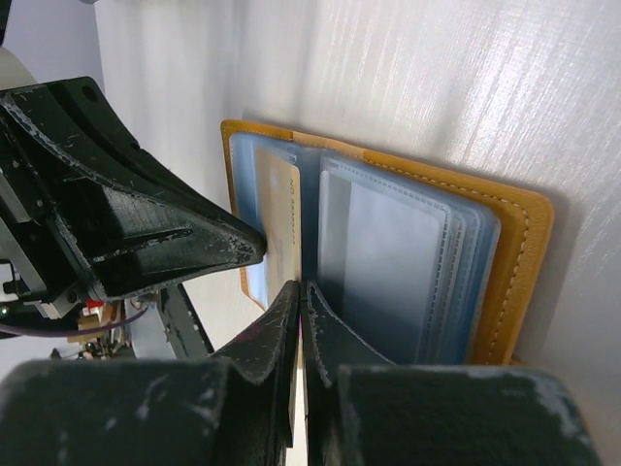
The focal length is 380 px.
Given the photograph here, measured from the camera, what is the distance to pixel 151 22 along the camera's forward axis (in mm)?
308

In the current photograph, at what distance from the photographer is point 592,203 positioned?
7.3cm

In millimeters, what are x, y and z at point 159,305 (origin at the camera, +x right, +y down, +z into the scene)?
(-195, 89, 490)

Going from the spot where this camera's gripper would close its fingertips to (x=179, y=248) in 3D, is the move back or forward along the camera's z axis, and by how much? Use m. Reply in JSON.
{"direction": "forward", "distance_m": 0.035}

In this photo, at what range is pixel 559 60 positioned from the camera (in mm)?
74

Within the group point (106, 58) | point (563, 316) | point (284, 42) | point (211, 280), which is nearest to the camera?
point (563, 316)

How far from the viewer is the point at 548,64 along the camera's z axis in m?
0.075

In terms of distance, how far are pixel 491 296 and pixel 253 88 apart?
143mm

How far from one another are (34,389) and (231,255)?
0.152 meters

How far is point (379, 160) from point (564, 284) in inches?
2.30

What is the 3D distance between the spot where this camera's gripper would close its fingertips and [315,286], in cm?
1.8

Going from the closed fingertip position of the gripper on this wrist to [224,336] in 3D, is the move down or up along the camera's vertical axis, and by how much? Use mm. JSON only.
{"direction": "down", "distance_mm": 59}

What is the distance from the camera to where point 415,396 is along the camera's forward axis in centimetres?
3.2

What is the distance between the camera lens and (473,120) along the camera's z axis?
0.299 ft

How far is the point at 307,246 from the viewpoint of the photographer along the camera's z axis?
137 mm

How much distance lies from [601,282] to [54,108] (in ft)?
0.634

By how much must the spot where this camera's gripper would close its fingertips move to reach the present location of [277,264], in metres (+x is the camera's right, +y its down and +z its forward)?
(-0.011, -0.008, 0.019)

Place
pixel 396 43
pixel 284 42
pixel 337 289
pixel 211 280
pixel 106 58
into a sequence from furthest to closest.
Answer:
pixel 106 58 > pixel 211 280 > pixel 284 42 > pixel 337 289 > pixel 396 43

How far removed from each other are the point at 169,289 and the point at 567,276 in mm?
432

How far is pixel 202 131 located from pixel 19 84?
0.362ft

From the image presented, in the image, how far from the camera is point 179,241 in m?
0.182

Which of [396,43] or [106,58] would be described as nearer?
[396,43]

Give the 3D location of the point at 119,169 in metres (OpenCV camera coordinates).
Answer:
(-0.083, -0.029, 0.165)

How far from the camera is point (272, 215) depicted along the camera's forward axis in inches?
6.35

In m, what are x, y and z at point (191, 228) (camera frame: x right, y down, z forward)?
(-0.056, -0.004, 0.178)

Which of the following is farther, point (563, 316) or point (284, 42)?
point (284, 42)

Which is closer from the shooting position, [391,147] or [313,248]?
[391,147]
